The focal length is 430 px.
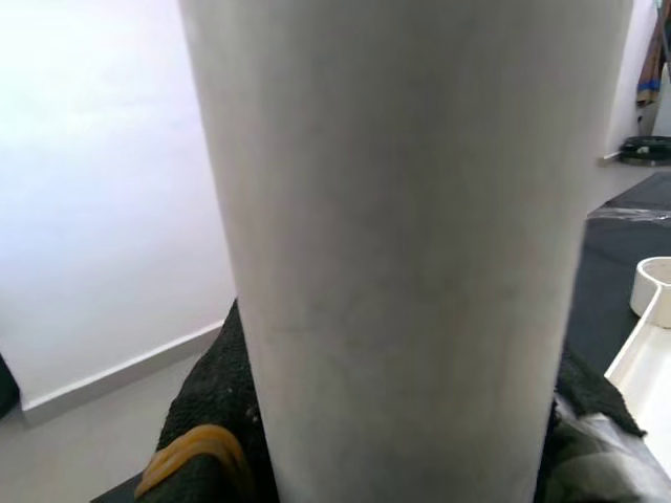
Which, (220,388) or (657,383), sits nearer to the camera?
(220,388)

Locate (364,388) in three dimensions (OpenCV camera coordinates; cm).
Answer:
(0.4, 1.8, 5.5)

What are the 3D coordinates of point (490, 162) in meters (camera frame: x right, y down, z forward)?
(0.016, -0.009, 0.043)

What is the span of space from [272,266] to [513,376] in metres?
0.03

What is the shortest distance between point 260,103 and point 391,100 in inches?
0.56

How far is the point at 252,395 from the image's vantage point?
6.3 cm

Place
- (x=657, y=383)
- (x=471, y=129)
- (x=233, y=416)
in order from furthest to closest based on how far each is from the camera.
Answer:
(x=657, y=383) > (x=233, y=416) > (x=471, y=129)

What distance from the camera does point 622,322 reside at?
0.34 meters

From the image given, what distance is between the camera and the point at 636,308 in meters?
0.34

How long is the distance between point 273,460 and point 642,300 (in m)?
0.37

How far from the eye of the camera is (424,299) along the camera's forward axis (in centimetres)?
4.8

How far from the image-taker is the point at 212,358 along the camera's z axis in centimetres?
7.0

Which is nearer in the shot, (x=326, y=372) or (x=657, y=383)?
(x=326, y=372)

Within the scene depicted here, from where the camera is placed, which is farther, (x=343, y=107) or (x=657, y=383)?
(x=657, y=383)

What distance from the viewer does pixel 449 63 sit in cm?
3.9

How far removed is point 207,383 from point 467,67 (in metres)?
0.06

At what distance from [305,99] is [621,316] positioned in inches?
15.48

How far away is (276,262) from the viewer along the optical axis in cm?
5.2

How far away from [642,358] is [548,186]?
1.073 feet

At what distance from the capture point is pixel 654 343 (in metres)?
0.30

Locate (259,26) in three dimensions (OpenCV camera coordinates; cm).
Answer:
(-0.8, -2.3, 4.2)

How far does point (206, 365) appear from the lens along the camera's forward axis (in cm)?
6.8

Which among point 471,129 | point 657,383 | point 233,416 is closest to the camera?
point 471,129
